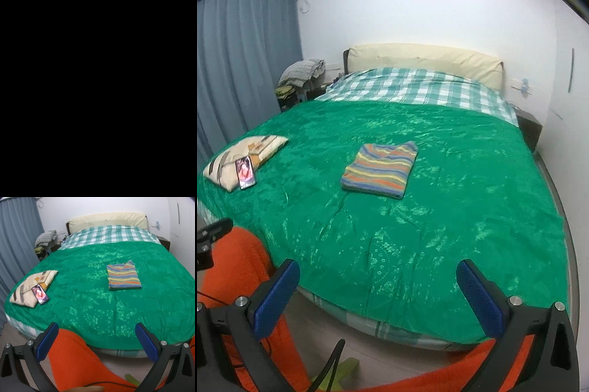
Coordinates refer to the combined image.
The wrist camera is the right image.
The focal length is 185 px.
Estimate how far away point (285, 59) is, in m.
1.672
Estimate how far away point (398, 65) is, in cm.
146.6
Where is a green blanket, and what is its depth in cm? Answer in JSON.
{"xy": [450, 205], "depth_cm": 46.3}
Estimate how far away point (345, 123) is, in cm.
91.0
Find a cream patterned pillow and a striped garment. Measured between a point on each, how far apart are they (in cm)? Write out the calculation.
Cream patterned pillow: pixel (227, 166), depth ≈ 61.6 cm
Striped garment: pixel (381, 169), depth ≈ 57.6 cm
Difference across the image ≈ 67.8 cm
Depth difference = 61.6 − 57.6 = 4.0 cm
Distance = √(difference across the image² + depth difference²) = √(67.8² + 4.0²) = 67.9 cm
